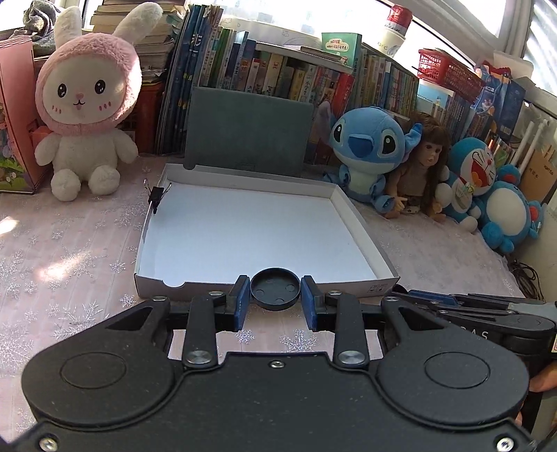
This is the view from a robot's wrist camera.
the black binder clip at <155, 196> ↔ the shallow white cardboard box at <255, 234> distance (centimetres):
14.0
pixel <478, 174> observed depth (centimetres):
51.6
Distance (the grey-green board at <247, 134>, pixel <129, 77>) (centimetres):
21.8
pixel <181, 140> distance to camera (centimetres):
45.5
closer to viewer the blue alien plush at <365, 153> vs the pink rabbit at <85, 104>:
pink rabbit
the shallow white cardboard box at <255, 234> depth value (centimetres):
34.5
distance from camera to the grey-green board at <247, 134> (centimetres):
42.3
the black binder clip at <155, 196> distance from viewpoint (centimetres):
29.9
